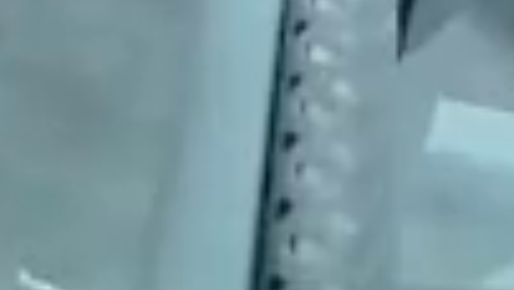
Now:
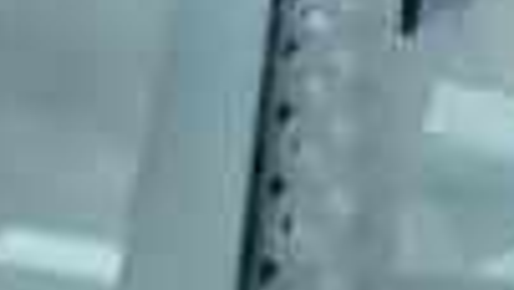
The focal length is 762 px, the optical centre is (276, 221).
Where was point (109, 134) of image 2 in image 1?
hidden
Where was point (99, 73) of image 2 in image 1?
hidden
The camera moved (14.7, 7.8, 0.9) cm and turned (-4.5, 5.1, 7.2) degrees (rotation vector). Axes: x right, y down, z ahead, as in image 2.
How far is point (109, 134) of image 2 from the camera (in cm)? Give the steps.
In image 1: hidden, so can't triangulate
Depth by eye ≈ 103.6 cm
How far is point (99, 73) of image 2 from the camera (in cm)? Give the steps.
In image 1: hidden, so can't triangulate
Depth by eye ≈ 107.8 cm
